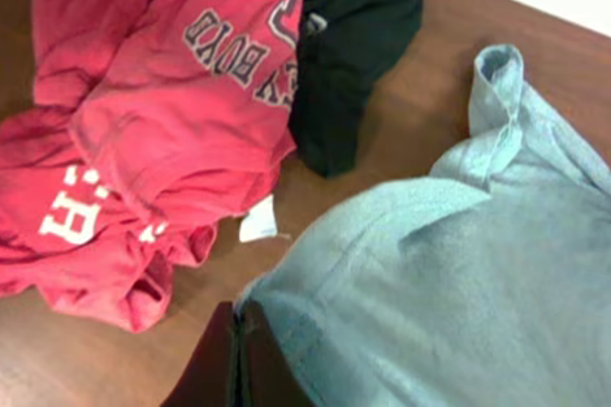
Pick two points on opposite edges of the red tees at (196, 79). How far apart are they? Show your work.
Actual size ≈ 23.4 cm
Endpoints: (35, 79), (295, 79)
Apparent size = 295 - 35 = 260 px
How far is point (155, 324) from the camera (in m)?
0.356
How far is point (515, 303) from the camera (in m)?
0.324
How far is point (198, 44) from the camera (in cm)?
35.0
